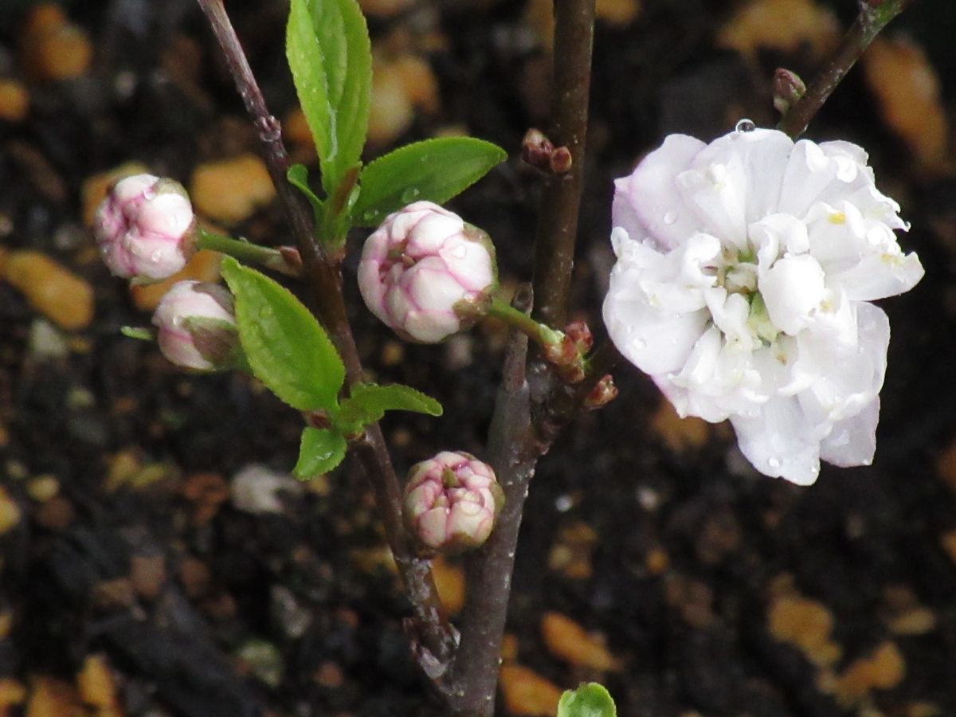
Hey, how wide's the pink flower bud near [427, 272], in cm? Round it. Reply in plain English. Width-wise, the pink flower bud near [427, 272] comes in at 1cm.
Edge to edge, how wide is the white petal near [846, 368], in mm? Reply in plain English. The white petal near [846, 368] measures 8mm across.
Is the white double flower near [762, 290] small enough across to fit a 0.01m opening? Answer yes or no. no
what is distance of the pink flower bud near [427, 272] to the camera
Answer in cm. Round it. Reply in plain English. Relative to the camera, the pink flower bud near [427, 272] sits at a depth of 15cm.
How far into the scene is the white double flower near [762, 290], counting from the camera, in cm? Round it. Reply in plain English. Measured from the camera, the white double flower near [762, 290] is 16cm away.
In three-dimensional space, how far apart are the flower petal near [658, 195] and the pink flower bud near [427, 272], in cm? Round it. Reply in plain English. The distance separating the flower petal near [658, 195] and the pink flower bud near [427, 272] is roughly 2cm.
